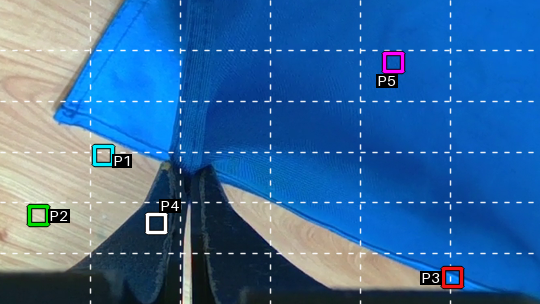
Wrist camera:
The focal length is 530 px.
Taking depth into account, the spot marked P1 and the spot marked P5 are 13 centimetres apart.
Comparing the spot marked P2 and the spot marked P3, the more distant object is the spot marked P3.
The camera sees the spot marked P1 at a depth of 21 centimetres.
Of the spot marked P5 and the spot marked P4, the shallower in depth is the spot marked P4.
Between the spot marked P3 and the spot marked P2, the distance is 24 centimetres.
